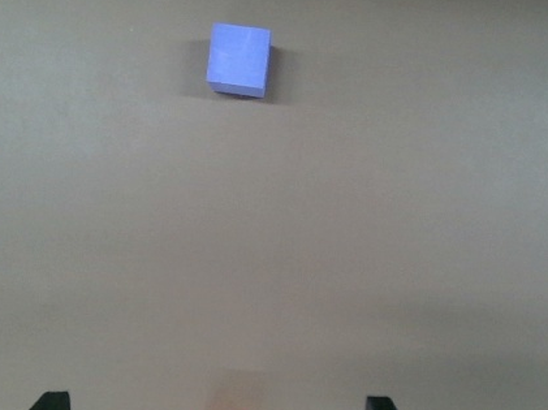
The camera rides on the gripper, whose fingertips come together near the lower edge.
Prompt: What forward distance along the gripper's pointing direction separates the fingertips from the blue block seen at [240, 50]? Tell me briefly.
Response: Around 37.6 centimetres forward.

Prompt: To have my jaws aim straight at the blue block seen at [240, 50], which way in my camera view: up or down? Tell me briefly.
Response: Looks like up.

